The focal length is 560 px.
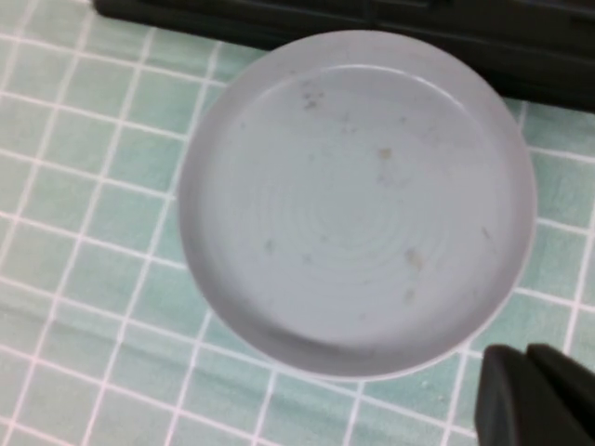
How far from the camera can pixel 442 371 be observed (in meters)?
0.313

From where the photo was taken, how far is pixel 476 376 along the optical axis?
309mm

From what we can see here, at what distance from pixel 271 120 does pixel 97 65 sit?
0.448 ft

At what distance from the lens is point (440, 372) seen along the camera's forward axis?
0.313 m

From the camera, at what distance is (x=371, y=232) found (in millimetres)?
327

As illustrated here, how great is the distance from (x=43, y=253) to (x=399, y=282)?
0.228m

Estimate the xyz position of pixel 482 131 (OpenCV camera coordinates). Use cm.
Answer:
(10.8, -5.5, 31.8)

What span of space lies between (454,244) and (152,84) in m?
0.222

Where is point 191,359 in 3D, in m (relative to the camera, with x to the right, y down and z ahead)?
(-0.059, 0.078, 0.338)

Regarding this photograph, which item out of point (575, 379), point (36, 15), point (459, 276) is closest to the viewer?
point (575, 379)

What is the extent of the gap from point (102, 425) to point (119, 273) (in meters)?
0.091

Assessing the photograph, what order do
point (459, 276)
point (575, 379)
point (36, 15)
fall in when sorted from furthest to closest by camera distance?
point (36, 15)
point (459, 276)
point (575, 379)

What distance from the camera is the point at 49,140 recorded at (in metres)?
0.383

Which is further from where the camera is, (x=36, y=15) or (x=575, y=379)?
(x=36, y=15)

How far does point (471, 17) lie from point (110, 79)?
0.235 meters

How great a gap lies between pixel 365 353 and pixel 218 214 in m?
0.118

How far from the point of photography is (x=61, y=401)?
34.7 centimetres

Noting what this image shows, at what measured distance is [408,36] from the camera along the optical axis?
0.338 m

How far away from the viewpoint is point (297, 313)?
32.1 cm

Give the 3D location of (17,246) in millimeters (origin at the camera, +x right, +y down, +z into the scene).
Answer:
(-179, 11, 373)

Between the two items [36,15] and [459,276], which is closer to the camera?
[459,276]

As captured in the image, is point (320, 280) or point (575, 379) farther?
point (320, 280)

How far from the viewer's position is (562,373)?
0.099 m
